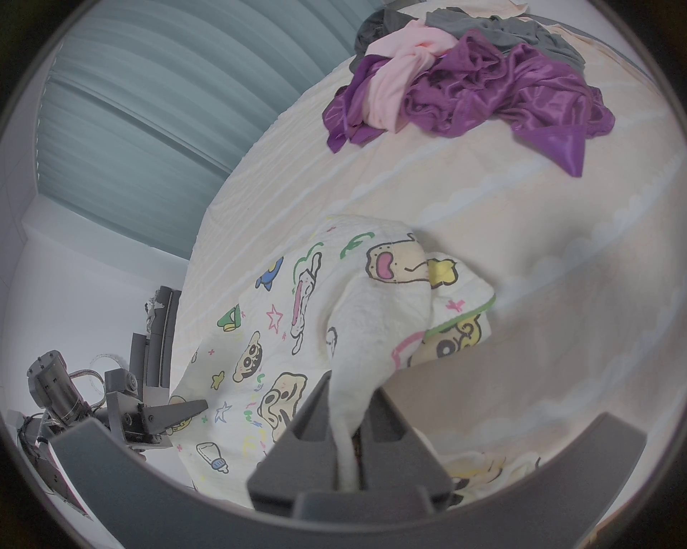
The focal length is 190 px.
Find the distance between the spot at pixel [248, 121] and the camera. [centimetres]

Approximately 97.1 centimetres.

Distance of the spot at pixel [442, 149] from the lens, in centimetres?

Somewhere near 14.7 centimetres.

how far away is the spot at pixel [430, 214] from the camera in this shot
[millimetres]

Maybe 138 millimetres.

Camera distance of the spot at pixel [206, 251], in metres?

I'd estimate 0.640 metres.

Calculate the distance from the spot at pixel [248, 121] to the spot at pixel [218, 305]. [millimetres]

approx 1350 millimetres

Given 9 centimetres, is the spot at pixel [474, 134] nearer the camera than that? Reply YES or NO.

NO

